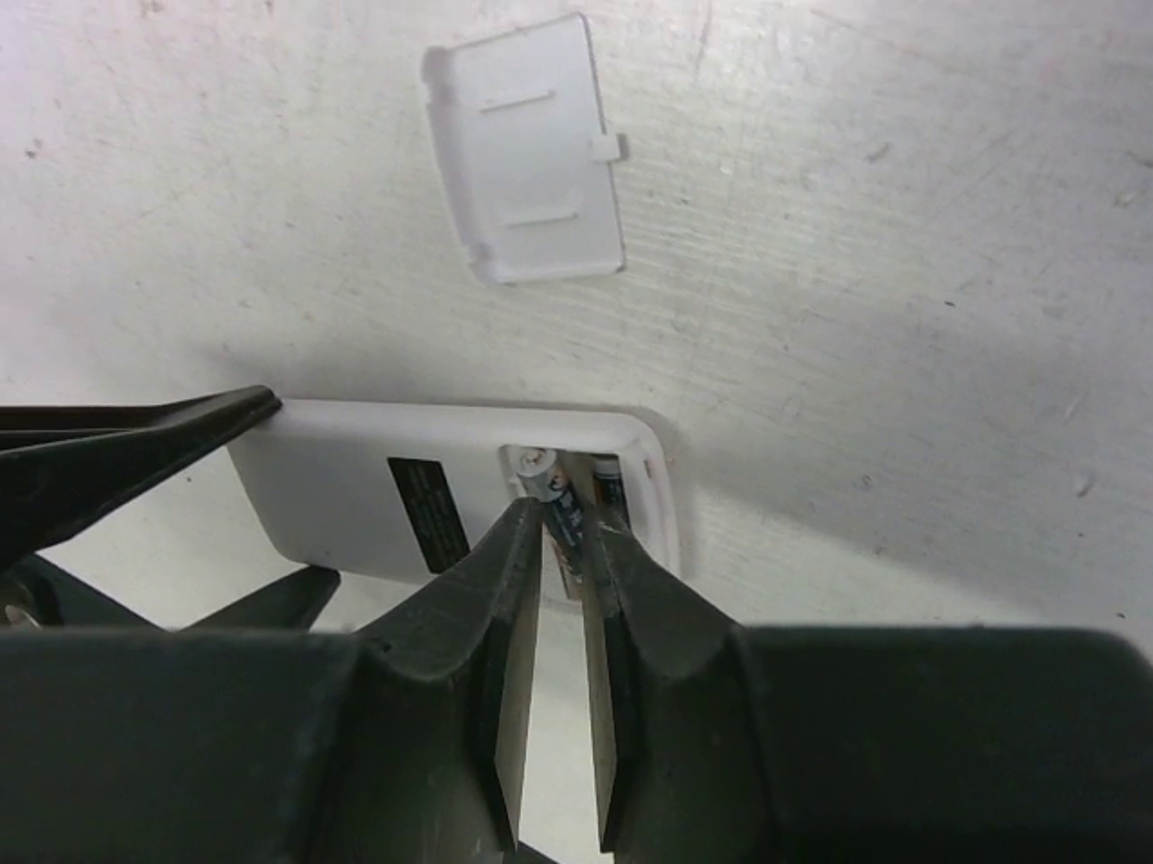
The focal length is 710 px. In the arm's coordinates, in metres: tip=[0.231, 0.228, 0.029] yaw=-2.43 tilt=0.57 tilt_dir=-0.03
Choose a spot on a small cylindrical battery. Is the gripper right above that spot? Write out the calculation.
Small cylindrical battery: at (606, 467)
Going straight down, the gripper lands at: (583, 489)
Gap right in the image ≈ 0.004 m
Gap up in the image ≈ 0.007 m
Image right, in the arm's axes = (cos(yaw), sin(yaw)) = (cos(-2.43), sin(-2.43)) = (-0.757, -0.653)
Image up, in the arm's axes = (-sin(yaw), cos(yaw)) = (0.653, -0.757)
Move = gap right · image right + gap up · image up = 0.004 · (-0.757, -0.653) + 0.007 · (0.653, -0.757) = (0.002, -0.008) m
Goal = tip + move = (0.231, 0.228) + (0.002, -0.008) = (0.233, 0.220) m
Distance to move = √(0.002² + (-0.008)²) = 0.008 m
Lined up (within 0.02 m)? 0.008 < 0.02, so yes
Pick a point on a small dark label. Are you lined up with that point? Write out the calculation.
Small dark label: at (422, 485)
Going straight down, the gripper lands at: (583, 489)
Gap right in the image ≈ -0.042 m
Gap up in the image ≈ -0.009 m
Image right, in the arm's axes = (cos(yaw), sin(yaw)) = (cos(-2.43), sin(-2.43)) = (-0.757, -0.653)
Image up, in the arm's axes = (-sin(yaw), cos(yaw)) = (0.653, -0.757)
Move = gap right · image right + gap up · image up = -0.042 · (-0.757, -0.653) + (-0.009) · (0.653, -0.757) = (0.026, 0.034) m
Goal = tip + move = (0.231, 0.228) + (0.026, 0.034) = (0.257, 0.262) m
Distance to move = √(0.026² + 0.034²) = 0.043 m
Lined up (within 0.02 m)? 0.043 ≥ 0.02, so no
